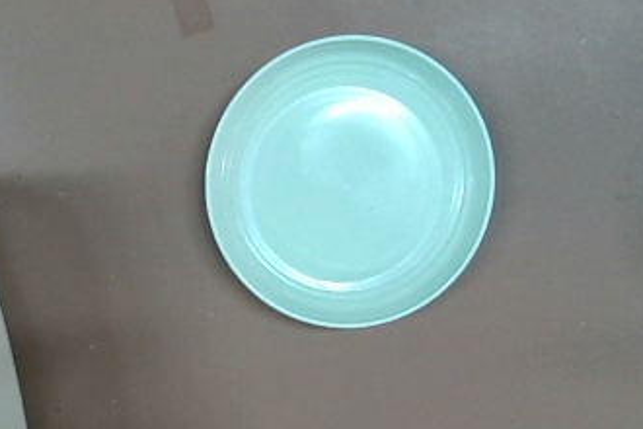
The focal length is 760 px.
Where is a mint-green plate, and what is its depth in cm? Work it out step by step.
Pixel: (349, 178)
Opposite edges: (349, 36), (349, 326)
Apparent span = 326 - 36 = 290 px
Physical span ~ 19.9 cm
Depth = focal length * physical span / apparent span = 760 * 19.9 / 290 = 52.2 cm
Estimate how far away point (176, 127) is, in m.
0.54
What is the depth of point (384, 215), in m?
0.54
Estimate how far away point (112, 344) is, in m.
0.57
